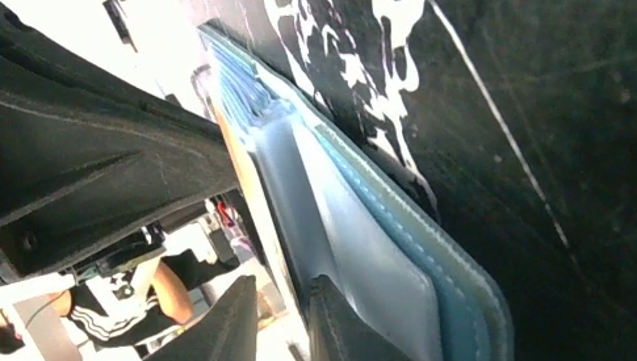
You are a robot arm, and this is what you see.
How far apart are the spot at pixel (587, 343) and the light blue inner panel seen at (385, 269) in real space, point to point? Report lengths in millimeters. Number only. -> 40
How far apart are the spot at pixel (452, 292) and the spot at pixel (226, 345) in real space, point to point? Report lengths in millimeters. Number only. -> 37
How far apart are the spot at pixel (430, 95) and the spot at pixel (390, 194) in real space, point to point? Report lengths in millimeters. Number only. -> 24
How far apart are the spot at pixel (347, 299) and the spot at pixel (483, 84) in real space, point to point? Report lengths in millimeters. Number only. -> 75
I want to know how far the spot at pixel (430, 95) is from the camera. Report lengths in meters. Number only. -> 0.075
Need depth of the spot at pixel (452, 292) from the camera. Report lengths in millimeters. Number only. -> 83
